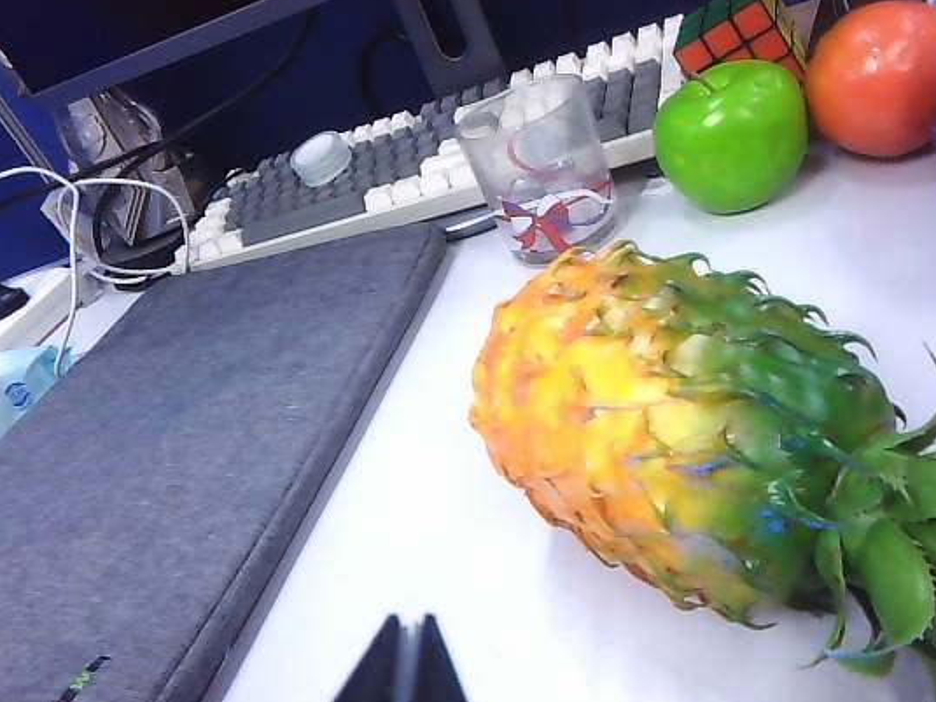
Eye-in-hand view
axial distance tip to the pineapple: 3.9 inches
axial distance tip to the orange fruit: 12.9 inches
axial distance tip to the green apple: 13.2 inches
axial distance tip to the gray bag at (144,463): 10.1 inches
